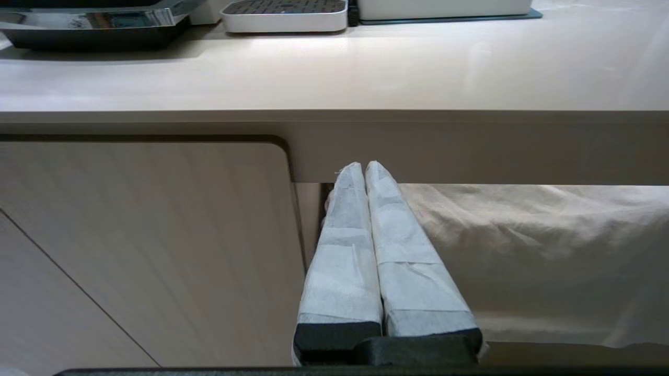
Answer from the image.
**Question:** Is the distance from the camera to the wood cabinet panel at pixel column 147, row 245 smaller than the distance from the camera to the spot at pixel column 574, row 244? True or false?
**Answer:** True.

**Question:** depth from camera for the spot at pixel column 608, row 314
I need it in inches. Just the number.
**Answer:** 26.1

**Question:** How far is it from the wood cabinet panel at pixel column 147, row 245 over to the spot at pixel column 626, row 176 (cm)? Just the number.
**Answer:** 63.4

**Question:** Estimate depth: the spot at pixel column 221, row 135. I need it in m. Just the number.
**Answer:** 0.371

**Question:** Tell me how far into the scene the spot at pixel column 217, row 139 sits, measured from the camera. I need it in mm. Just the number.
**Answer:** 369

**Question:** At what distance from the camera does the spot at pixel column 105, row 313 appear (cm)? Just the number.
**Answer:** 66.8

